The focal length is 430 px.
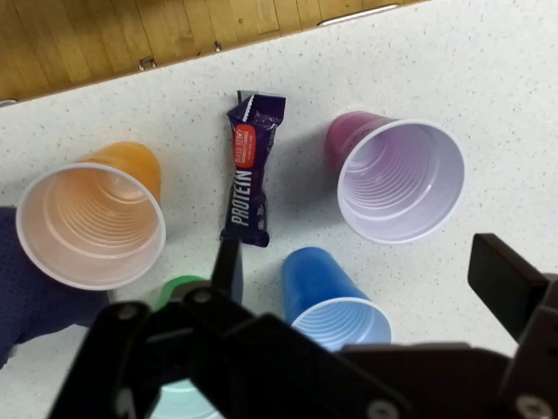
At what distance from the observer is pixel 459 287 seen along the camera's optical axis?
1.589ft

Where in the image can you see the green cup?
(185, 402)

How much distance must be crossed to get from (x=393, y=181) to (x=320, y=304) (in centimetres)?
12.5

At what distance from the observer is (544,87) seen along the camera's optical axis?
1.317 feet

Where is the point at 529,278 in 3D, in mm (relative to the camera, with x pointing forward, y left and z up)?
(127, -74, -20)

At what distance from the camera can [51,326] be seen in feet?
1.251

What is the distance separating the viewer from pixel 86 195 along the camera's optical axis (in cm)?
34.8

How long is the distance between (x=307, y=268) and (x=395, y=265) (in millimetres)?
125

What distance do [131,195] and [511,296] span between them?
1.049 ft

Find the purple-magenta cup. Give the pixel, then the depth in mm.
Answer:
(400,180), 363 mm

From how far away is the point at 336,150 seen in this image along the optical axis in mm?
331

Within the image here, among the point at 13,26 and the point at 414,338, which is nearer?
the point at 414,338

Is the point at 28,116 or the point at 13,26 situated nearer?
the point at 28,116

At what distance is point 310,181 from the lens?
1.345 feet

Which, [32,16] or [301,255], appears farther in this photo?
[32,16]

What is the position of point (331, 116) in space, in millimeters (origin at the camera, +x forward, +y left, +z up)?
(388, -48, 84)

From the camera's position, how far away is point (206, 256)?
16.80 inches

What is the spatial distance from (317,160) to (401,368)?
32.2cm

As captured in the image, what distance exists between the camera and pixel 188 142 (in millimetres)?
380

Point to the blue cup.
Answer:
(317,279)
